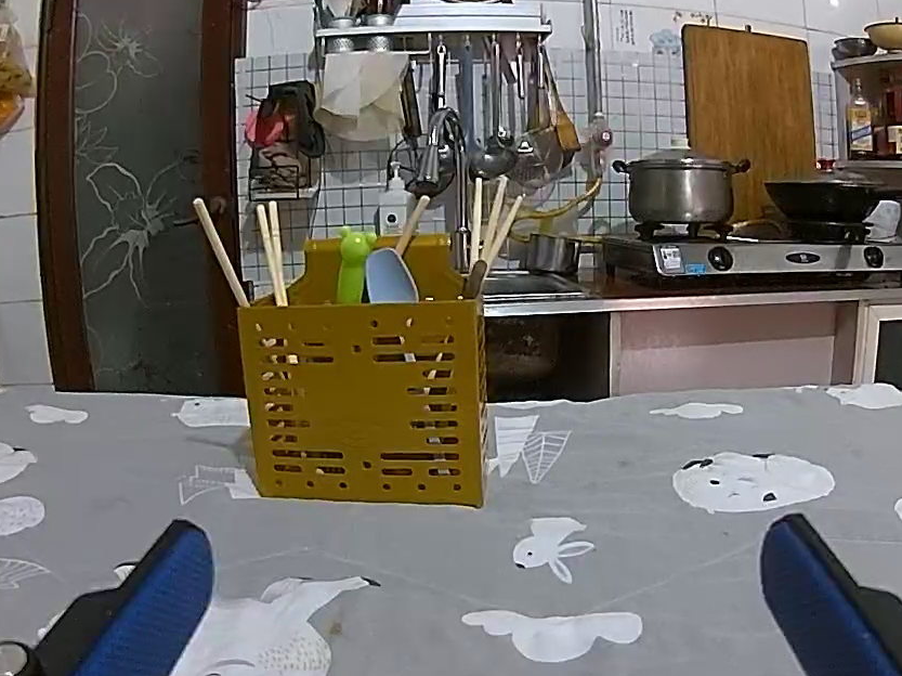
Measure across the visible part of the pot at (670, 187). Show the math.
True size ≈ 16.6 cm
Edge pixels: (681, 147), (681, 223)
Size in the image = 223 - 147 = 76 px
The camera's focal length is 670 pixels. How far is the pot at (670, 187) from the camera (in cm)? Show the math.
Depth = focal length * true size / size in the image = 670 * 16.6 / 76 = 146.3 cm
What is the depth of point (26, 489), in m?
0.394
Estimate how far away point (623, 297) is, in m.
1.201
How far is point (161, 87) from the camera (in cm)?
157.4
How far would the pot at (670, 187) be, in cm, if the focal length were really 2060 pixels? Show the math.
Depth = focal length * true size / size in the image = 2060 * 16.6 / 76 = 449.9 cm
